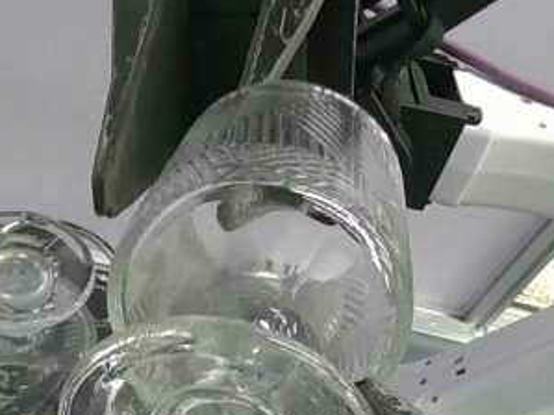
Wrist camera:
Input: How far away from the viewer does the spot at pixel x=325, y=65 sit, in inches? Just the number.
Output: 9.8
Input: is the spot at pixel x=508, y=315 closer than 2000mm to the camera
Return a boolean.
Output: True
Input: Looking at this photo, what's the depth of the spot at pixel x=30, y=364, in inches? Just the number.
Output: 10.6
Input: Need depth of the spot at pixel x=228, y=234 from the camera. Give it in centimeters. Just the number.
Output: 14.3
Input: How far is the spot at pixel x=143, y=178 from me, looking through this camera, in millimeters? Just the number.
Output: 222
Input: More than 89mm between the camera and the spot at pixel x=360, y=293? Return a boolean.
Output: True
